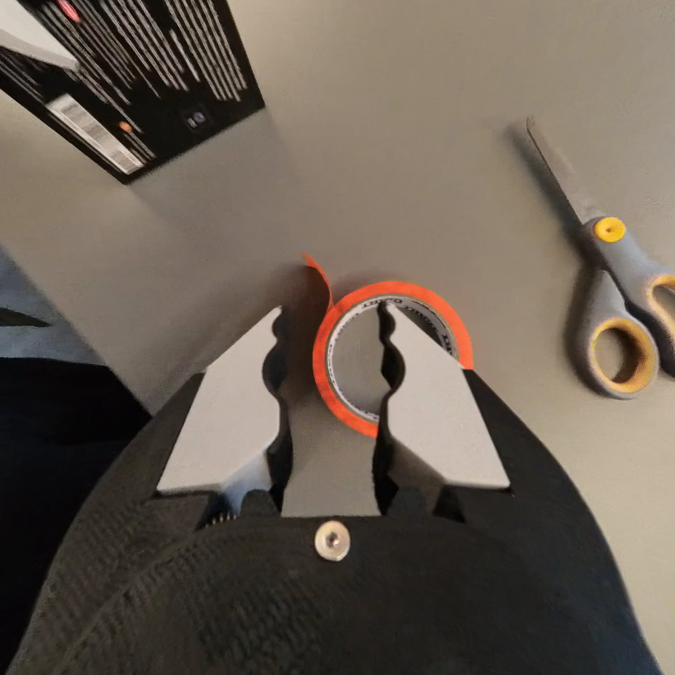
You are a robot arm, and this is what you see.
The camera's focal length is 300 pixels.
distance from the orange tape roll located at (389, 291) to pixel (315, 272) is roughly 6 centimeters
distance from pixel (69, 435) to pixel (523, 265) is roughly 34 centimeters
distance from pixel (578, 439) to pixel (667, 618) is roughly 10 centimeters
The orange tape roll located at (389, 291) lies at roughly 18 centimeters from the camera.
Looking through the camera, pixel (507, 398) is about 20 centimeters away.
